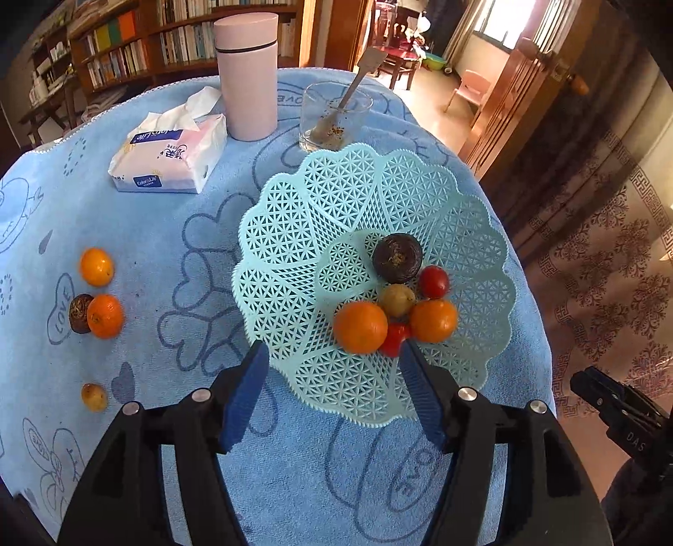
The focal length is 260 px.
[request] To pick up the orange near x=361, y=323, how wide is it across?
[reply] 3.8 cm
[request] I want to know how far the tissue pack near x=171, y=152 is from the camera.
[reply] 19.6 cm
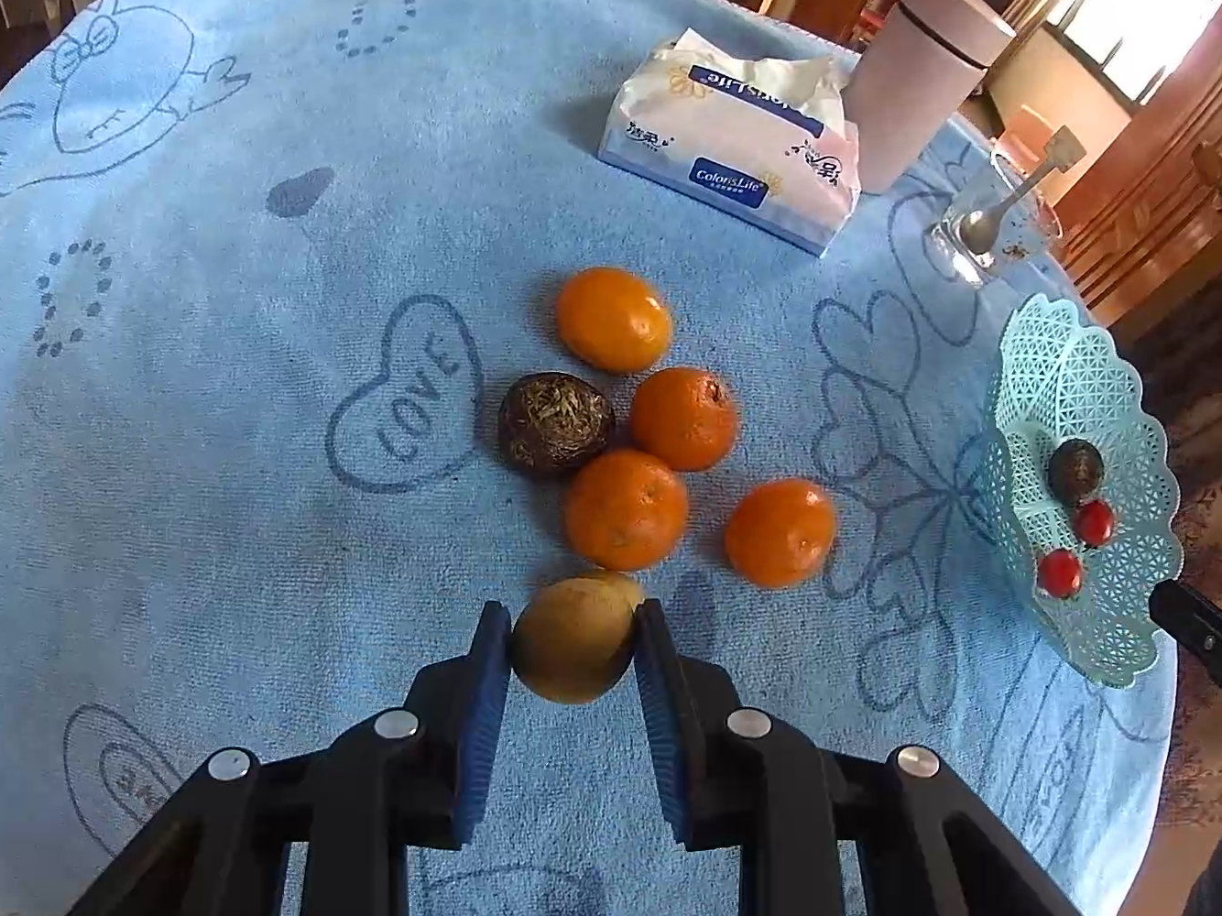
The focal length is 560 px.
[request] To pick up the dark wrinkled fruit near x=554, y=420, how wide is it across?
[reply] 4.0 cm
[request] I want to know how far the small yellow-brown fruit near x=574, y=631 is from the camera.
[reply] 11.0 cm
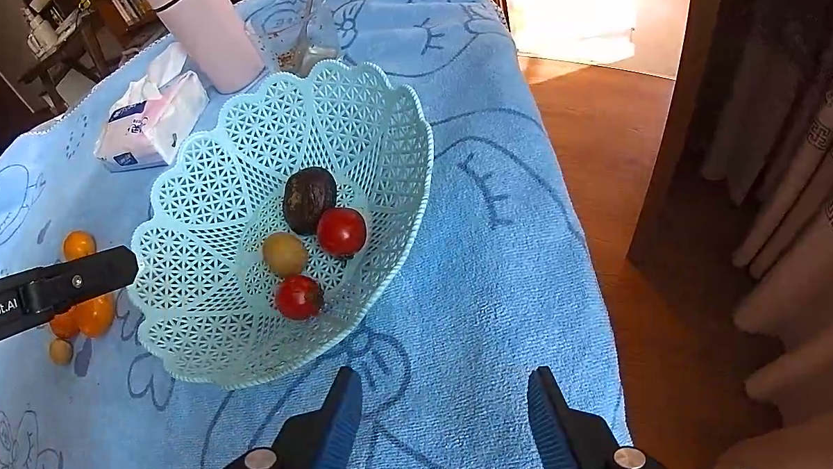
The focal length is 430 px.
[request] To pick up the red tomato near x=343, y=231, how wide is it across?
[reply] 2.9 cm
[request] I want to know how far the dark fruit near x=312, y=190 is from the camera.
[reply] 24.3 cm
